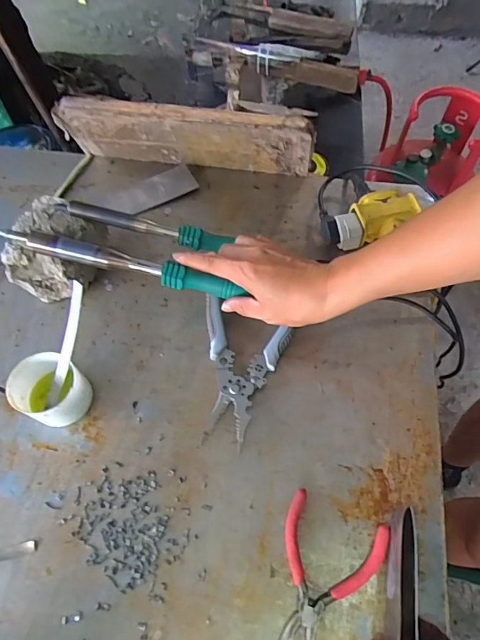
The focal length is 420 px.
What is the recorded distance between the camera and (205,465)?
42.5 cm

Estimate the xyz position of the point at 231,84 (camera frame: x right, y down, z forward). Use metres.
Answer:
(-0.014, -0.464, 0.877)

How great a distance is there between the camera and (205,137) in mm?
568

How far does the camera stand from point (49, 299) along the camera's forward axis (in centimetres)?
52.4

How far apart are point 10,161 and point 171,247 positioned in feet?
0.94

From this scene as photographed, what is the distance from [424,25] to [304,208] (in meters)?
2.24

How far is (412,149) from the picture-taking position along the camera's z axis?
117.1cm

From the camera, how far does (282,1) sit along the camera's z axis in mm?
1122

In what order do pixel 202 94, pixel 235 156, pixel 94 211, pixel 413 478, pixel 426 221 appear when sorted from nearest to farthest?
pixel 426 221
pixel 413 478
pixel 94 211
pixel 235 156
pixel 202 94

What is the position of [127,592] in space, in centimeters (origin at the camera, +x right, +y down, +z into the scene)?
(-10.3, 25.1, 37.2)

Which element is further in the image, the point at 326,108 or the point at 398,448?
the point at 326,108

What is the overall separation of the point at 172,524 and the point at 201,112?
1.552ft

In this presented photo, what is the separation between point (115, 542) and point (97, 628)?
0.07 metres

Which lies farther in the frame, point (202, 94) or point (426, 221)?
point (202, 94)

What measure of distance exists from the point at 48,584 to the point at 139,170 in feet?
1.73

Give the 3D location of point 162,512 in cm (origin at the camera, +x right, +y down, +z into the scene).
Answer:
(-7.6, 19.1, 40.5)

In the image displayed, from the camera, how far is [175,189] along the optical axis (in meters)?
0.65

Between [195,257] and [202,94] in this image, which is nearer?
[195,257]

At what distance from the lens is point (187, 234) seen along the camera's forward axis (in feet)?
1.68

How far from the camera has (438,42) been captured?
2162mm

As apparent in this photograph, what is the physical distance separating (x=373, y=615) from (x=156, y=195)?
1.980 feet

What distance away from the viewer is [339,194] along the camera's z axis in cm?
60.3

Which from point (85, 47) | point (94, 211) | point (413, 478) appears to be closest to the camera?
point (413, 478)
